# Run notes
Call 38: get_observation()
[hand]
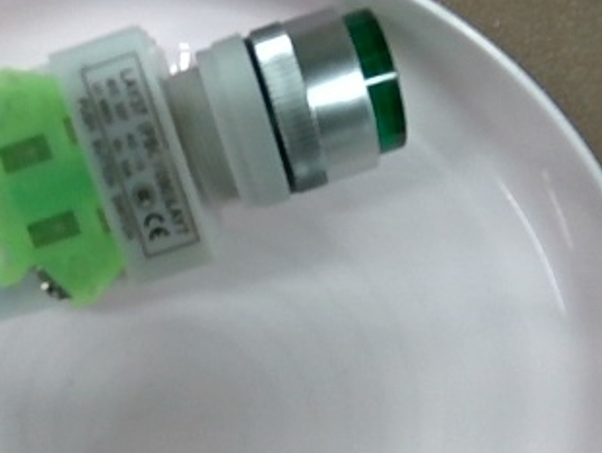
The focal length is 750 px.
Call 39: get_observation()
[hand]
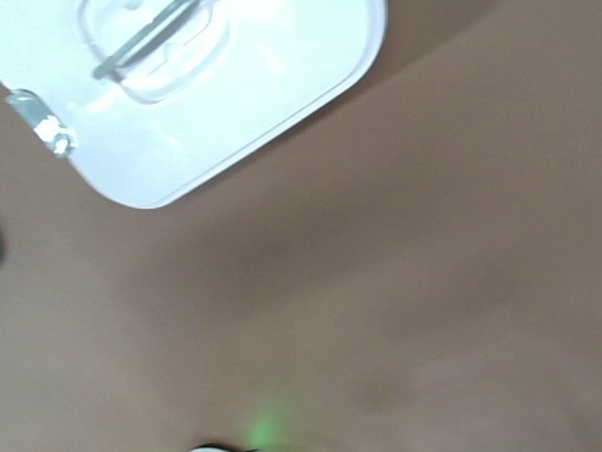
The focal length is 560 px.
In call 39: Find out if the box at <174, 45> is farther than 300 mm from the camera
yes
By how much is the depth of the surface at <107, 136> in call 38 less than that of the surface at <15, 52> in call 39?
397 mm
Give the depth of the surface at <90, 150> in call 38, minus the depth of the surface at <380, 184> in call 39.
-522 mm
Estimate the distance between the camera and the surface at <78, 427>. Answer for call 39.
1083 mm
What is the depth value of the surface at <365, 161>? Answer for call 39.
625 mm
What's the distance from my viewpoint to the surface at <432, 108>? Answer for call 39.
572 mm
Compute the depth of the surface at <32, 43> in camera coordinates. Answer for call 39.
500 mm
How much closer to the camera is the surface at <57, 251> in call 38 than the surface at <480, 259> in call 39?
523 mm
